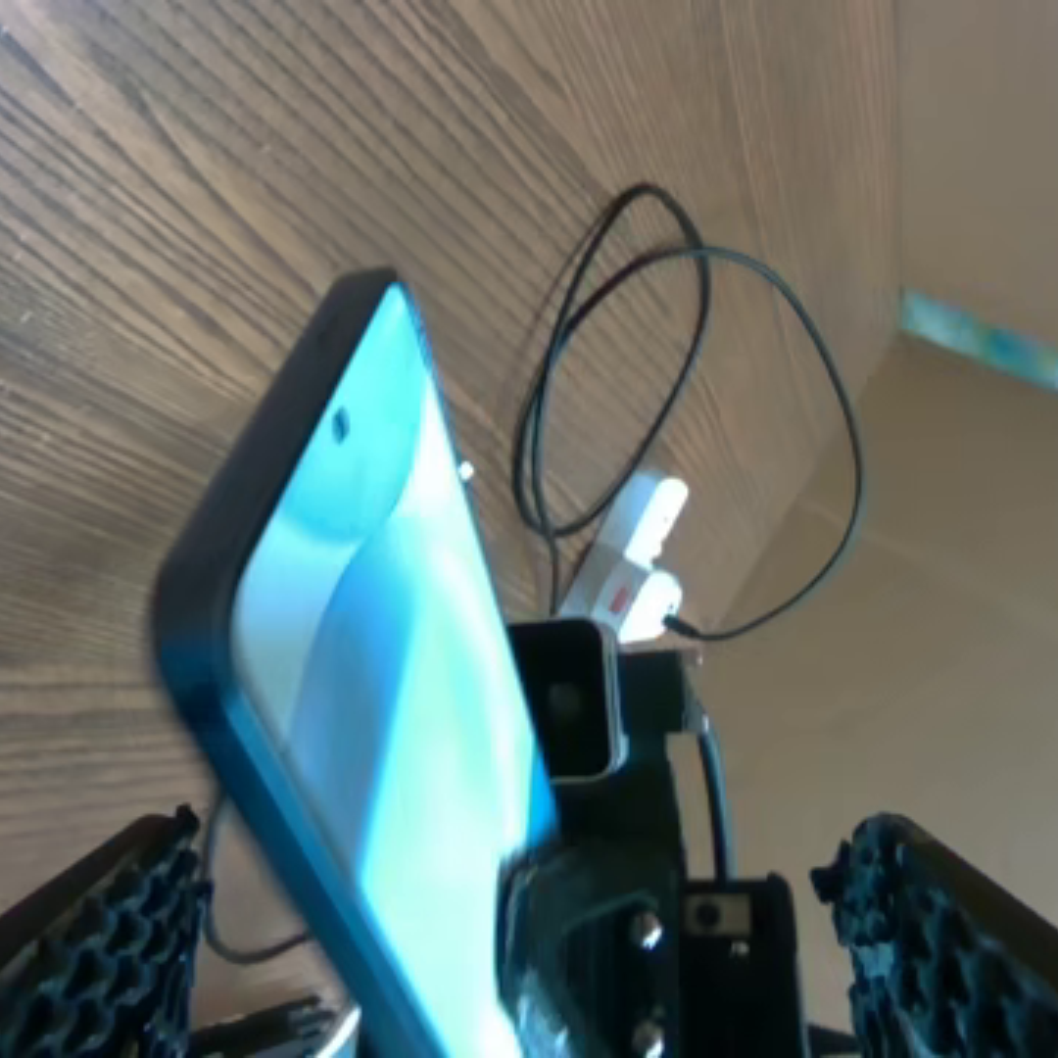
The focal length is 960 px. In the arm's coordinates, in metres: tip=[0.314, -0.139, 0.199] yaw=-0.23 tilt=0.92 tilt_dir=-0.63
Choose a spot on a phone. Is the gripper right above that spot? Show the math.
Phone: at (330, 645)
Going straight down, the gripper lands at: (375, 780)
Offset right in the image ≈ 0.002 m
Offset up in the image ≈ 0.017 m
Image right, in the arm's axes = (cos(yaw), sin(yaw)) = (cos(-0.23), sin(-0.23)) = (0.974, -0.228)
Image up, in the arm's axes = (-sin(yaw), cos(yaw)) = (0.228, 0.974)
Move = offset right * image right + offset up * image up = 0.002 * (0.974, -0.228) + 0.017 * (0.228, 0.974) = (0.006, 0.016) m
New position = tip + move = (0.314, -0.139) + (0.006, 0.016) = (0.320, -0.123) m
Distance to move = sqrt(0.006^2 + 0.016^2) = 0.017 m
Lined up (within 0.02 m)? 0.017 < 0.02, so yes
